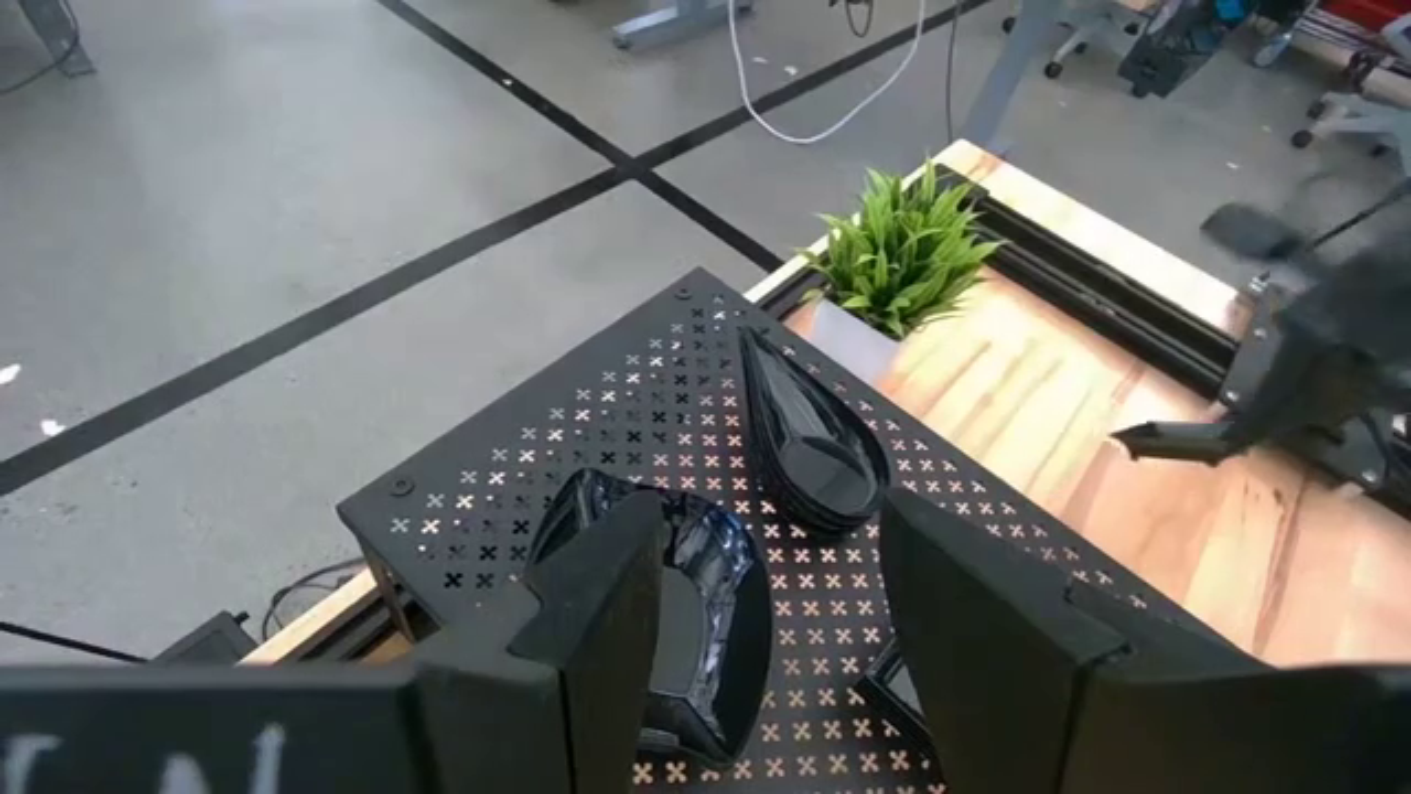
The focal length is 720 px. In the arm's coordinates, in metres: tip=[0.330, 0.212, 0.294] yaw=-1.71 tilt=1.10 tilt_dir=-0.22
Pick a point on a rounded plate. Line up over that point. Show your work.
Rounded plate: pixel (702, 629)
Spot straight below the gripper: below the picture
Gap right in the picture ≈ 0.010 m
Gap up in the picture ≈ 0.052 m
Picture right, in the arm's axes = (cos(yaw), sin(yaw)) = (cos(-1.71), sin(-1.71)) = (-0.139, -0.990)
Picture up, in the arm's axes = (-sin(yaw), cos(yaw)) = (0.990, -0.139)
Move = gap right · picture right + gap up · picture up = 0.010 · (-0.139, -0.990) + 0.052 · (0.990, -0.139) = (0.050, -0.017) m
New position = tip + move = (0.330, 0.212) + (0.050, -0.017) = (0.380, 0.195) m
Distance to move = √(0.050² + (-0.017)²) = 0.053 m
Lined up before the move (within 0.02 m)? 0.053 ≥ 0.02, so no
